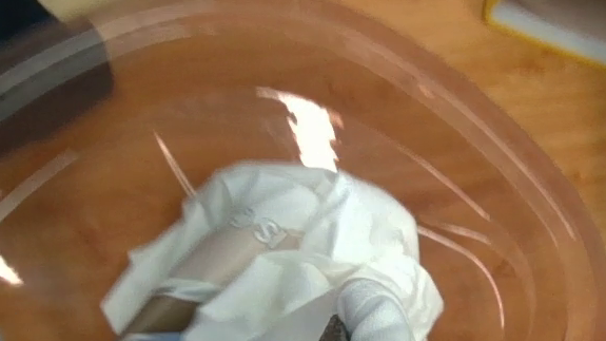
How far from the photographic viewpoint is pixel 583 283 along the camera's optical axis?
0.39m

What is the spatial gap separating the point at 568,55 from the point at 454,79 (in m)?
0.23

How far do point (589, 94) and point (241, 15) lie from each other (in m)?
0.33

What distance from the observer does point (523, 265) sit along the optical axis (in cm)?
43.0

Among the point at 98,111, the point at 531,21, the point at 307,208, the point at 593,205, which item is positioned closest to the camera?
the point at 307,208

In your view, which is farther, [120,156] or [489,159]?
[120,156]

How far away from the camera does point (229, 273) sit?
0.36 m

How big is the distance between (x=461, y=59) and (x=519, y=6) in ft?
0.26

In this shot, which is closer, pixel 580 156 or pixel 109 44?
pixel 109 44

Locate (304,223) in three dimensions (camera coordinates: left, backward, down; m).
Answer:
(-0.001, -0.365, 0.028)

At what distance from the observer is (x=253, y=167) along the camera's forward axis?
40.6 cm

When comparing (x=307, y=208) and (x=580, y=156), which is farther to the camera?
(x=580, y=156)

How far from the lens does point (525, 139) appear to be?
1.345 ft

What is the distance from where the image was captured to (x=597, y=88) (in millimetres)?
583

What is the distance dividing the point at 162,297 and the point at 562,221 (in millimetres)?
241

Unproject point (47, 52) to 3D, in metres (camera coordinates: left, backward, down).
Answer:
(0.130, -0.372, -0.060)

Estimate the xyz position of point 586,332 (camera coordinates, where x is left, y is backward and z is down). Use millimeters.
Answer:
(-163, -374, 92)

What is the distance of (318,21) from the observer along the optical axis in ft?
1.36

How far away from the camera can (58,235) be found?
44.2 cm

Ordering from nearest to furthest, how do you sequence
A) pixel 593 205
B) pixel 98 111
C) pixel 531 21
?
pixel 98 111 → pixel 593 205 → pixel 531 21

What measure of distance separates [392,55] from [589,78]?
0.26 metres

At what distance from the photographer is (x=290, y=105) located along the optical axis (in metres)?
0.48

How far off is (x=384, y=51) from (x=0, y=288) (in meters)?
0.27
